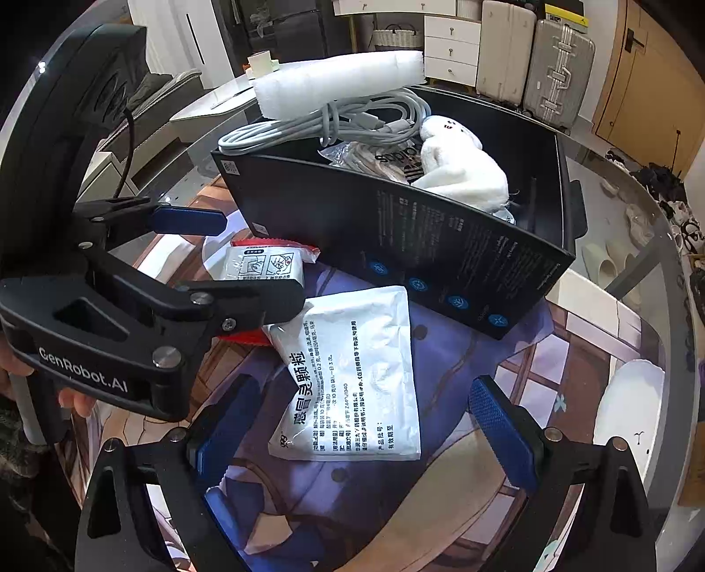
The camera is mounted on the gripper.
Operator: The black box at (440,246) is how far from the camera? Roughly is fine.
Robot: 99 mm
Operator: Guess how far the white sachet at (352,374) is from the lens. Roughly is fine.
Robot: 116 mm
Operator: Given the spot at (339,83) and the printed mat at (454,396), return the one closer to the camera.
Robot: the spot at (339,83)
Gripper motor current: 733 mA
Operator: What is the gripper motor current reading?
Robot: The gripper motor current reads 733 mA.
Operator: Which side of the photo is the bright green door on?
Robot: The door is on the right side, but it is light brown rather than bright green.
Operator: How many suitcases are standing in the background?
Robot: There are two suitcases standing in the background.
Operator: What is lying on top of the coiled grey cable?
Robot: A white roll is lying on top of the coiled grey cable.
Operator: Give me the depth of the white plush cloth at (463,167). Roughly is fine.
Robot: 90 mm
